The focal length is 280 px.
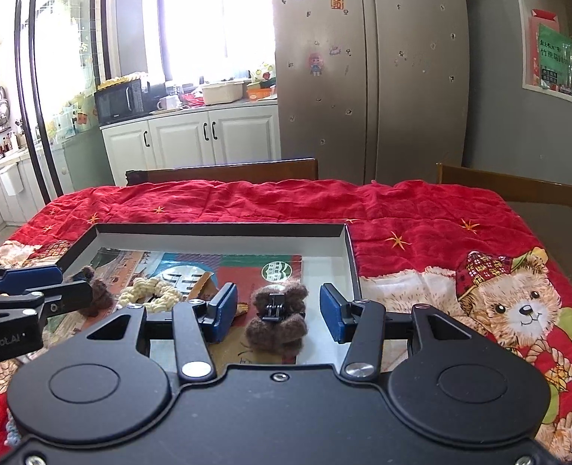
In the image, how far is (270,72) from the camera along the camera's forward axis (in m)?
1.556

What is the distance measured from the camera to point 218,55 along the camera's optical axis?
68.27 inches

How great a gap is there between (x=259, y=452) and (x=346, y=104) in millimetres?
1262

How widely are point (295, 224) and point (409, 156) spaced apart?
112.5cm

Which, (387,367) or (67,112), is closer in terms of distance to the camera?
(387,367)

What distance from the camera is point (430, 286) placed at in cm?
24.2

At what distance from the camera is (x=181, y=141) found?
1.648 metres

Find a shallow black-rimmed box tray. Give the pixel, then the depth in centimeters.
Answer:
(222,229), 29.9 centimeters

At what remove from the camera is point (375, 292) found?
248mm

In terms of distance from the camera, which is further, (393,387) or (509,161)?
(509,161)

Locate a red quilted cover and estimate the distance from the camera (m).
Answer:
(266, 203), 0.414 m

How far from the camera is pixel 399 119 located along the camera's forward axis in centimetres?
111.2

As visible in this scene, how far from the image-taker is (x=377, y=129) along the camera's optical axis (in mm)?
1153

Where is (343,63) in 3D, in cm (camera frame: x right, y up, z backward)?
(25.1, 72.0, -101.3)

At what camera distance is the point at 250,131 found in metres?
1.579

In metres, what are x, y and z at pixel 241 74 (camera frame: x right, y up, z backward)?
(-0.308, 1.109, -1.708)

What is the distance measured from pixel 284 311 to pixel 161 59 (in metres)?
2.311

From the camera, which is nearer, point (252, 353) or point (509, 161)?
point (252, 353)

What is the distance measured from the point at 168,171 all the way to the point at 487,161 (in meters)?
1.303
